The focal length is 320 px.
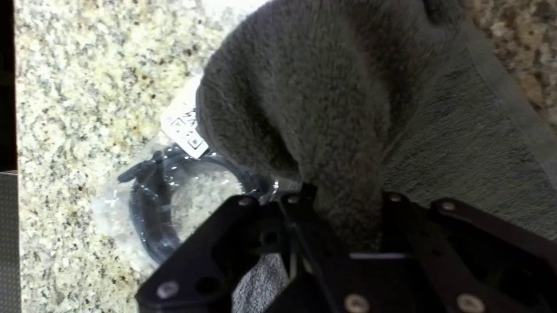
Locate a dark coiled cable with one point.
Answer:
(148, 218)

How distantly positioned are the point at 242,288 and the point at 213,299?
22 mm

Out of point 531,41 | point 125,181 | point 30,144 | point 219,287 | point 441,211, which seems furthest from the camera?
point 30,144

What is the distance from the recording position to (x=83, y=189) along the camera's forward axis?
1.062ft

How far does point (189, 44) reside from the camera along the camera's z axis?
290 millimetres

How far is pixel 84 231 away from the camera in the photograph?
1.084ft

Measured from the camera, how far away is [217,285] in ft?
0.280

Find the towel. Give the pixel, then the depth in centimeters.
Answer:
(322, 87), 12.5 centimeters

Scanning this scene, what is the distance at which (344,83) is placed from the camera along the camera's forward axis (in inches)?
4.89

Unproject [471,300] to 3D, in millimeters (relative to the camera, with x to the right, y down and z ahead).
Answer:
(42, 31, 70)

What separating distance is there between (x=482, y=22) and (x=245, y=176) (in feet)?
0.719

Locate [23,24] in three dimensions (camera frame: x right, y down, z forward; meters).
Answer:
(-0.258, -0.134, 0.320)

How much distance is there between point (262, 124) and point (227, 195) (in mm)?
146

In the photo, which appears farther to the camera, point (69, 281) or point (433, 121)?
point (69, 281)

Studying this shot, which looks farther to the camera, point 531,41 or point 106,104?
point 106,104

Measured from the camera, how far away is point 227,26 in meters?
0.282

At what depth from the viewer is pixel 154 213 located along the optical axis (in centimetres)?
29.0

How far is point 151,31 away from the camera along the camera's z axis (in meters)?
0.296

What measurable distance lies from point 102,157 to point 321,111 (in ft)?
0.898
